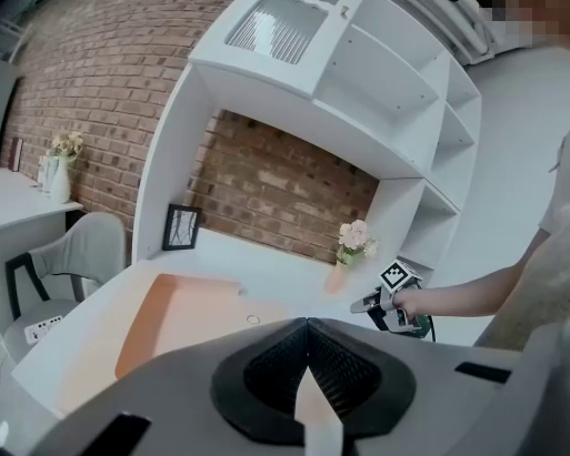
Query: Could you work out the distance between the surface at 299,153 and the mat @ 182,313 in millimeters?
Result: about 647 millimetres
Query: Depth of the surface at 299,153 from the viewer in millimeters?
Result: about 648 millimetres
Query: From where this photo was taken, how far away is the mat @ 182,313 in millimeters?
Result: about 298 millimetres
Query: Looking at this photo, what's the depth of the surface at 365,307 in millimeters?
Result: about 371 millimetres
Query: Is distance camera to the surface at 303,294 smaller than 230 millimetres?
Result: no
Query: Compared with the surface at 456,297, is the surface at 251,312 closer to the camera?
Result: no
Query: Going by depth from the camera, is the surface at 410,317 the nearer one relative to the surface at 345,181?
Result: yes
